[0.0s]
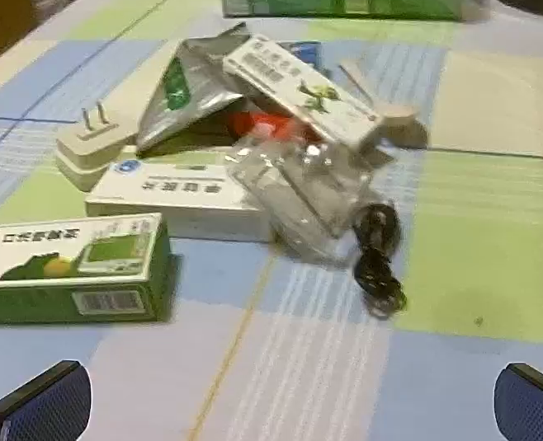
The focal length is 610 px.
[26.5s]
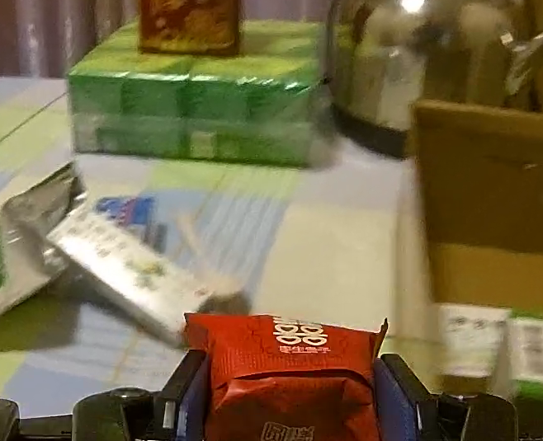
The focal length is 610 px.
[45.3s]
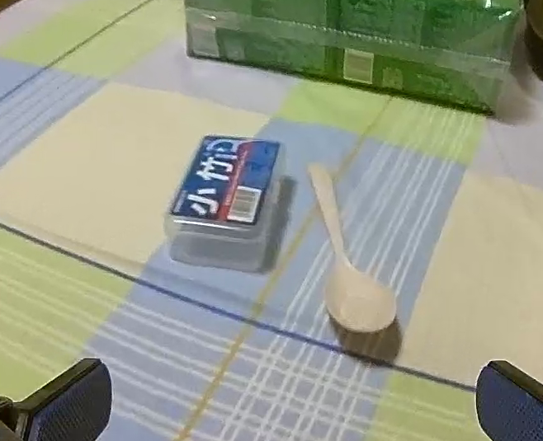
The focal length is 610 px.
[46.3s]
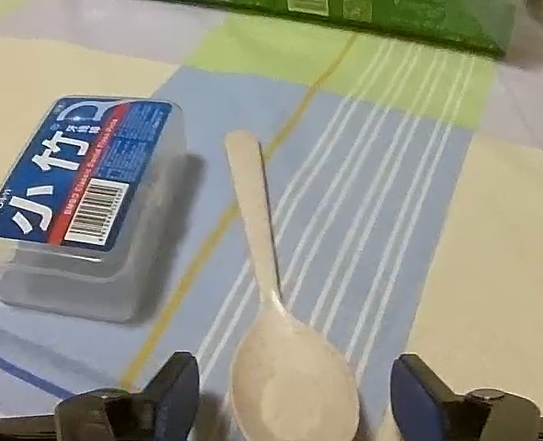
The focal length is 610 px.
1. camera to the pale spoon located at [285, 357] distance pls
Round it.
Approximately 14 cm
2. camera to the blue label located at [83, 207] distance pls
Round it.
Approximately 19 cm
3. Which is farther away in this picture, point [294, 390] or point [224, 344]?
Point [224, 344]
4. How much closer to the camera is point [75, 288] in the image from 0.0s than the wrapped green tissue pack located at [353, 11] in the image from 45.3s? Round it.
12 cm
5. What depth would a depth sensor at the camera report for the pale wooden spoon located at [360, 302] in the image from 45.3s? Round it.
Approximately 31 cm
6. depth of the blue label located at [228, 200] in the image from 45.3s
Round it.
Approximately 33 cm
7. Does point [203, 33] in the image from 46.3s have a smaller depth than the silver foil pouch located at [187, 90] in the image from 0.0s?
Yes
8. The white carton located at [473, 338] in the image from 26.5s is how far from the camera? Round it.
Approximately 38 cm
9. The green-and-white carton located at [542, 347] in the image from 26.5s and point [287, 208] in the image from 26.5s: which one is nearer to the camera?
The green-and-white carton located at [542, 347] in the image from 26.5s
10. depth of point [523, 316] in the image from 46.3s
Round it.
Approximately 20 cm
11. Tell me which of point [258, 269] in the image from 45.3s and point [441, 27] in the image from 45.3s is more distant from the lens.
Point [441, 27] in the image from 45.3s
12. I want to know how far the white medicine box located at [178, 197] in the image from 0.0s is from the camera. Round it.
Approximately 37 cm
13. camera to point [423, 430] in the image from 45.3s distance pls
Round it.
Approximately 26 cm
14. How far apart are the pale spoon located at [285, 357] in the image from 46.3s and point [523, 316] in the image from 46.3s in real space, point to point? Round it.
Approximately 10 cm
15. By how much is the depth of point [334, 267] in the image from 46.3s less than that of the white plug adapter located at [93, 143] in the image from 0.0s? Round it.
22 cm
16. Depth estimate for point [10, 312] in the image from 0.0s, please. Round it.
Approximately 32 cm
